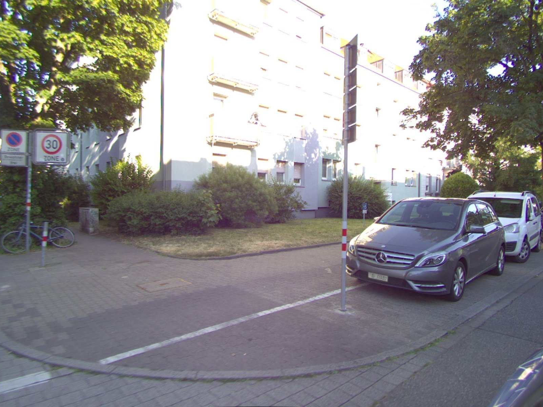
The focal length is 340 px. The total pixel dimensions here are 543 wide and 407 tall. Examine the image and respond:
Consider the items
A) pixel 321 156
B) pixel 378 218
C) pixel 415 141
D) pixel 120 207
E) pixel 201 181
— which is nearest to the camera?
pixel 378 218

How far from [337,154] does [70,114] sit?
16.1 metres

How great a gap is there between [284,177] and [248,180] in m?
6.11

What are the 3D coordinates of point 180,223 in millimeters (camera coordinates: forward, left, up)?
(10695, 2922, -622)

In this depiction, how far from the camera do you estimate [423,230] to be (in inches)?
221

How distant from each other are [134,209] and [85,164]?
16.9 m

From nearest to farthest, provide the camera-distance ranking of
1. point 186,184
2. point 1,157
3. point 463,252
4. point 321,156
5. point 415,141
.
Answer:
point 463,252 < point 1,157 < point 186,184 < point 321,156 < point 415,141

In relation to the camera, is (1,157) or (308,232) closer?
(1,157)

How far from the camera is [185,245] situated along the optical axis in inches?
365

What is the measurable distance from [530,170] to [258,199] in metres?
31.4

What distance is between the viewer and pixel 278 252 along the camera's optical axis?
29.4 ft

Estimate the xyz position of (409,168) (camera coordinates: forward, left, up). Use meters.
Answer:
(30.44, -12.27, 3.01)

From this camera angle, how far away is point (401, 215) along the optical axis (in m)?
6.45

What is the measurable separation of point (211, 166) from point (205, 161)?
35 cm

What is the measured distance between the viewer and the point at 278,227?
1325cm

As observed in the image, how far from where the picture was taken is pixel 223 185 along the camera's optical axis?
12.7m

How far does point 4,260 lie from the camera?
298 inches

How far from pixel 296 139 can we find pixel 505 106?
1077 cm

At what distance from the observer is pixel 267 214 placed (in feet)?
52.0

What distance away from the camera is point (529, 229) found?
8.71m

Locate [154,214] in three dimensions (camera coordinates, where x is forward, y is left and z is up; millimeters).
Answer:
(10486, 3696, -330)

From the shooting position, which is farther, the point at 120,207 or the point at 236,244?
the point at 120,207
